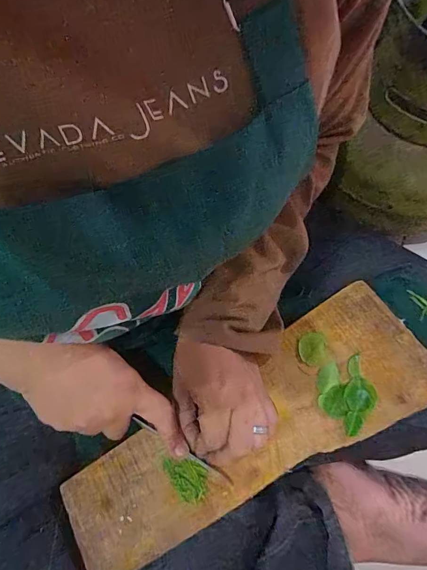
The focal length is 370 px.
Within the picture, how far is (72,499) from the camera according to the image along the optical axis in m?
0.317

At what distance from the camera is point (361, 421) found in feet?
1.081

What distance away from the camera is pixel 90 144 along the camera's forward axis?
0.464ft

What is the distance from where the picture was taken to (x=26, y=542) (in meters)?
0.303

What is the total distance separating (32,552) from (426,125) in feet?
1.744

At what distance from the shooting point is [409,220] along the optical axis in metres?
0.470

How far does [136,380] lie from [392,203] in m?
0.361

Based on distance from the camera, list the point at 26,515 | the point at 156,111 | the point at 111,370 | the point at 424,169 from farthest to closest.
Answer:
the point at 424,169 → the point at 26,515 → the point at 111,370 → the point at 156,111

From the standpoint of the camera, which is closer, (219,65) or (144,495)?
(219,65)

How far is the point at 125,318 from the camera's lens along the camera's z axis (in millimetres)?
228

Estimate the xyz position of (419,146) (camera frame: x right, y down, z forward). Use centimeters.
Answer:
(21.2, -14.7, 40.6)

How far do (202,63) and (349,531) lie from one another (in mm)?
434

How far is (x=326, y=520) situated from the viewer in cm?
37.7

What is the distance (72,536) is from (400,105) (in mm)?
518

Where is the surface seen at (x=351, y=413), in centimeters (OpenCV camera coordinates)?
(11.2, 10.5, 33.2)

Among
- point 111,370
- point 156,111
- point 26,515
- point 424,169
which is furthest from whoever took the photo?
point 424,169

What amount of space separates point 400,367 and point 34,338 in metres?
0.301

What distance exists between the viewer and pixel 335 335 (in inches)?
14.01

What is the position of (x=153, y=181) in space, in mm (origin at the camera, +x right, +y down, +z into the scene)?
(-27, -46, 160)

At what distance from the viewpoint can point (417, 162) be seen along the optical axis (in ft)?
1.385

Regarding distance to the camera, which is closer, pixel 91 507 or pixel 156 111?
pixel 156 111

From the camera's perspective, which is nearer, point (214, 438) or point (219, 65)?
point (219, 65)

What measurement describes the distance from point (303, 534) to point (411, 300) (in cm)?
23.8
